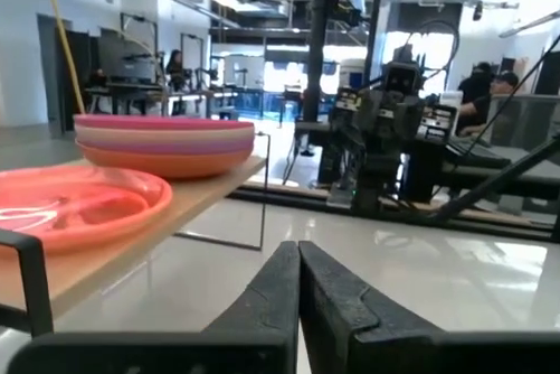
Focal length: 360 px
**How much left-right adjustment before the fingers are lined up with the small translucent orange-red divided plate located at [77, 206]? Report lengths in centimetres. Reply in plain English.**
Taken left-right from the claw, the small translucent orange-red divided plate located at [77, 206] is located 15.0 centimetres to the left.

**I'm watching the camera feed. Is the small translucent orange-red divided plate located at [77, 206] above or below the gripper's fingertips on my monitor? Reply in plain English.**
The small translucent orange-red divided plate located at [77, 206] appears above the gripper's fingertips in the frame.

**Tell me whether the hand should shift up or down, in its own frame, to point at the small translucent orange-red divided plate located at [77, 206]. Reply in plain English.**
For pointing at the small translucent orange-red divided plate located at [77, 206], the required vertical shift in the gripper's own frame is down.

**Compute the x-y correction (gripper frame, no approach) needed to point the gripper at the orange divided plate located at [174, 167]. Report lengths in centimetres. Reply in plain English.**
To center the orange divided plate located at [174, 167] on the tool axis, the gripper moves 9.6 centimetres to the left and 3.1 centimetres down.

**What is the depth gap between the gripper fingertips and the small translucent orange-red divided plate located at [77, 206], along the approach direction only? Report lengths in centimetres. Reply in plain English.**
In the pointing direction, the distance still to close between the jaws and the small translucent orange-red divided plate located at [77, 206] is 15.3 centimetres.

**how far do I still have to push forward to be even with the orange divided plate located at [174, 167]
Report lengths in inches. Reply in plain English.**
Depth-wise, along the approach, the orange divided plate located at [174, 167] lies in front of the fingers by 9.1 inches.

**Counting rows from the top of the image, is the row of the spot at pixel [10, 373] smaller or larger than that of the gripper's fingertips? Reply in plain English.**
The row number is larger for the spot at pixel [10, 373].

